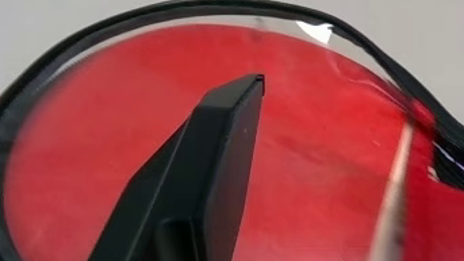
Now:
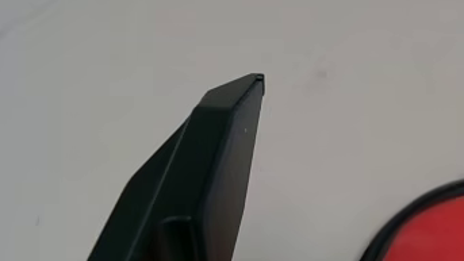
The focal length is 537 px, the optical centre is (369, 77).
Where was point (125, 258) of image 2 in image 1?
on the gripper
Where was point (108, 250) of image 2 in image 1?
on the gripper
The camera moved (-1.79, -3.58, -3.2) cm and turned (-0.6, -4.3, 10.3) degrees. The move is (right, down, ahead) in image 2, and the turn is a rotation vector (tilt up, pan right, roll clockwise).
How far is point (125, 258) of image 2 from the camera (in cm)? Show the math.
Match in image 1: it moves with the camera, so can't triangulate
Depth by eye ~ 7.1 cm
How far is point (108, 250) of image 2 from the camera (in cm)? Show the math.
Match in image 1: it moves with the camera, so can't triangulate
Depth by eye ~ 7.2 cm
